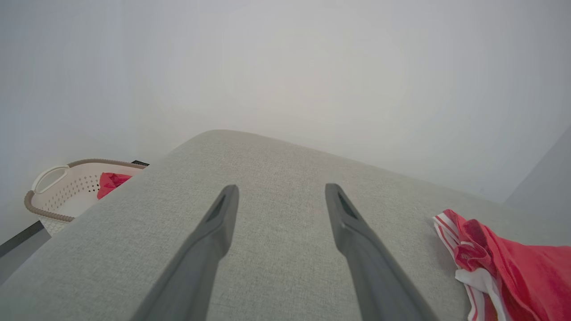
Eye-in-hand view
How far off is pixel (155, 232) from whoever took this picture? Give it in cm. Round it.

24 centimeters

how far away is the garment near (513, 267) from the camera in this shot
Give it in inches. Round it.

9 inches

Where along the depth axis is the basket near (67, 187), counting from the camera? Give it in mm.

594 millimeters

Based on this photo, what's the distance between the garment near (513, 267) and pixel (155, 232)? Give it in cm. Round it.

39 centimeters

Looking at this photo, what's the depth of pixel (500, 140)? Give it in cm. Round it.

56 centimeters

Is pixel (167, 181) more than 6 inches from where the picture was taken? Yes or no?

yes

